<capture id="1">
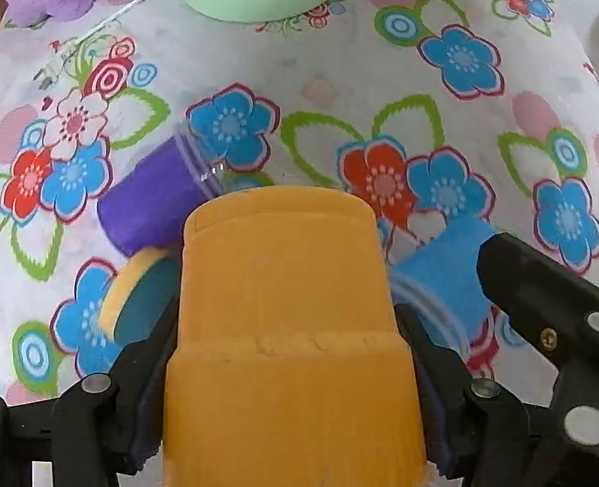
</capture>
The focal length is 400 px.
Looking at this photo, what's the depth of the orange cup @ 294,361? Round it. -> 0.07 m.
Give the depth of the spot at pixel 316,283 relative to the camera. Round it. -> 0.08 m.
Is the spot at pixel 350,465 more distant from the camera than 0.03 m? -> Yes.
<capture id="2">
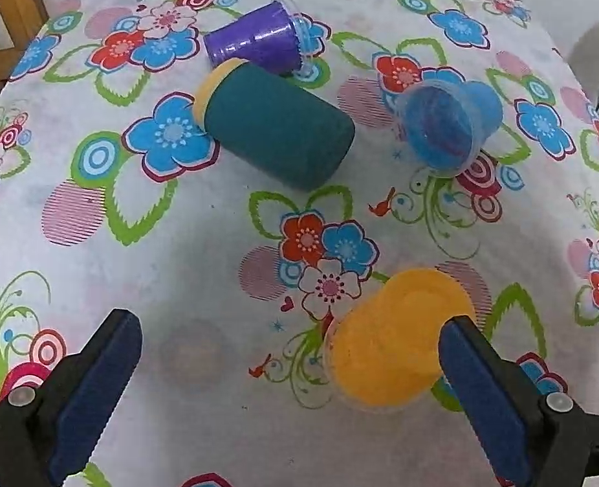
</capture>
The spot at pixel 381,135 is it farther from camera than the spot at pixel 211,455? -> Yes.
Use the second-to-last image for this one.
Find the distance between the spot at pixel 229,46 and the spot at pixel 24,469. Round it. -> 0.35 m.
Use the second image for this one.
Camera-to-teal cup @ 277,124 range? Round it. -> 0.26 m.
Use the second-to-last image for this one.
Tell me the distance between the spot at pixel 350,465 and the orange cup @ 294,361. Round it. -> 0.02 m.
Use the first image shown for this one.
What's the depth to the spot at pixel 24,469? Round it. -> 0.06 m.
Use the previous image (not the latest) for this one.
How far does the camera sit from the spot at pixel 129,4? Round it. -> 0.34 m.
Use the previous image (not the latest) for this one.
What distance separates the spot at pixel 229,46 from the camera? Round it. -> 0.33 m.
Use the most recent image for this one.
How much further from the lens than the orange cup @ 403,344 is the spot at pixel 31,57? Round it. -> 0.17 m.
